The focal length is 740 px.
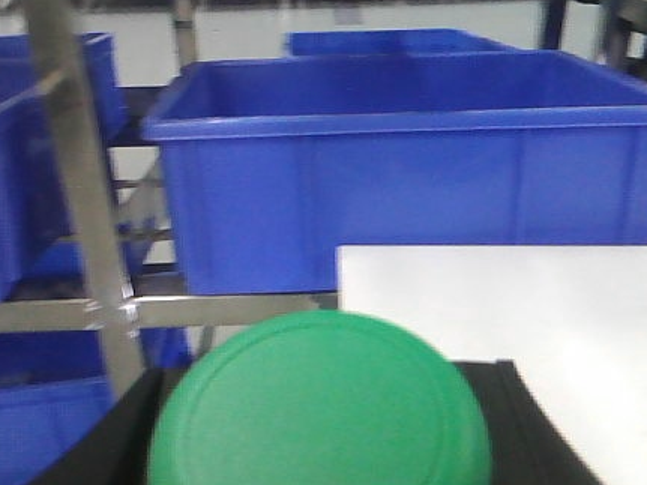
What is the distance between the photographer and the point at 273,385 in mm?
86

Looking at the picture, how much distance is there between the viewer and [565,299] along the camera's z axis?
60.3cm

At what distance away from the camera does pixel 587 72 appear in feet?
2.706

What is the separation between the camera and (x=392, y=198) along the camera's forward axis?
66.2cm

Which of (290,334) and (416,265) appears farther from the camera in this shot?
(416,265)

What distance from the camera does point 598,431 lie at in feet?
1.592

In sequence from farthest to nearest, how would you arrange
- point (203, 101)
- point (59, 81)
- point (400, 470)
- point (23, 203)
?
1. point (203, 101)
2. point (23, 203)
3. point (59, 81)
4. point (400, 470)

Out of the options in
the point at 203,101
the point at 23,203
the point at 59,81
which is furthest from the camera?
the point at 203,101

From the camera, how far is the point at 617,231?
684mm

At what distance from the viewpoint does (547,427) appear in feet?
0.333

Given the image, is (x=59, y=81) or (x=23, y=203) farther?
(x=23, y=203)

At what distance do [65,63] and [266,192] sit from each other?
0.636 ft

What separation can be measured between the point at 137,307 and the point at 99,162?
152 millimetres

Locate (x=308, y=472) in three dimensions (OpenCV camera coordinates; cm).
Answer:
(-0.2, 2.4, 7.7)

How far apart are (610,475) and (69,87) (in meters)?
0.482

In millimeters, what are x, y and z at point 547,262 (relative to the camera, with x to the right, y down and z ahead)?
(195, 17, 648)

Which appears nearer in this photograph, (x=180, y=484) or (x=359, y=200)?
(x=180, y=484)

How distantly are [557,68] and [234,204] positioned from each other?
0.483 m

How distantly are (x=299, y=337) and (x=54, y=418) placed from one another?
0.974 meters

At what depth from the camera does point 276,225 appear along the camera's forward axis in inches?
26.32

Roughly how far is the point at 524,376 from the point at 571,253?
0.568 feet

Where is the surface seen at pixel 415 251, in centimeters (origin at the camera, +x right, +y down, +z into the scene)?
(8.2, 0.8, 66.3)

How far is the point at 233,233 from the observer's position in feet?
2.198
